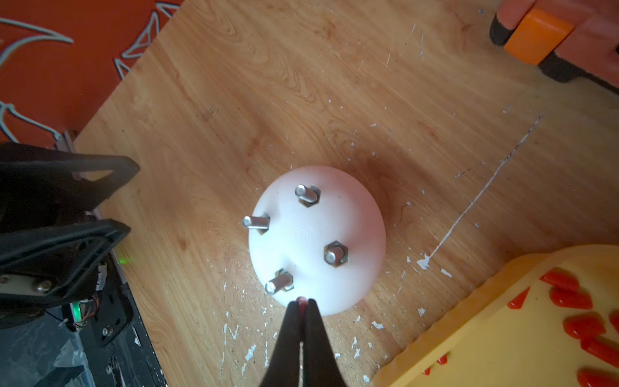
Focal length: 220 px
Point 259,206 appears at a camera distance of 166 mm.
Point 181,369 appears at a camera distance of 286 mm.
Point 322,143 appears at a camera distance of 276 mm.
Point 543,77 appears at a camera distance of 215 mm.
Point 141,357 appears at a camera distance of 312 mm.
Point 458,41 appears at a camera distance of 245 mm.
